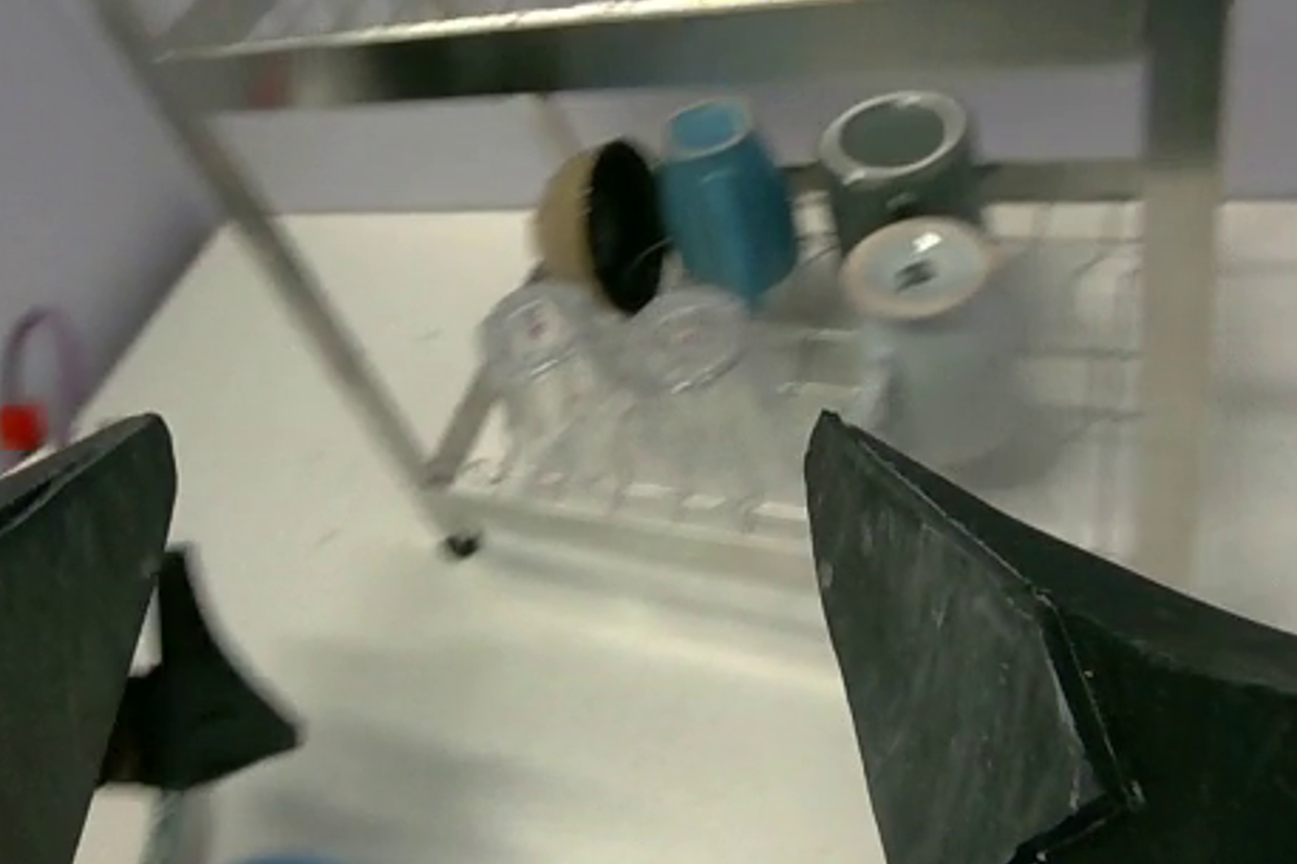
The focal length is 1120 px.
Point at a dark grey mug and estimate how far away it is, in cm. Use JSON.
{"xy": [899, 154], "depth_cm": 60.8}
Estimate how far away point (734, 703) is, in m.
0.56
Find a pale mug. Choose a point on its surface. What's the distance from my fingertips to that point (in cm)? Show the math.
Where the fingertips would meet: pixel (484, 447), depth ≈ 14.9 cm
Pale mug: pixel (927, 298), depth ≈ 51.2 cm
Forward = object depth − fingertip depth = 51.2 − 14.9 = 36.3 cm
Right of the fingertips ≈ 19.1 cm
Down from the fingertips ≈ -2.3 cm
Total distance = √(forward² + right² + down²) = √(36.3² + 19.1² + (-2.3)²) = 41.1 cm
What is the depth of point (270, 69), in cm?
41.6
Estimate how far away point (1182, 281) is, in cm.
33.1
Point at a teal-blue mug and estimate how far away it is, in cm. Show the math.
Location: (726, 199)
Opposite edges: (665, 215), (787, 193)
Size in the image = √((787 − 665)² + (215 − 193)²) = 124 px
Real size ≈ 7.3 cm
Distance from the camera = focal length × real size / size in the image = 1120 × 7.3 / 124 = 65.9 cm
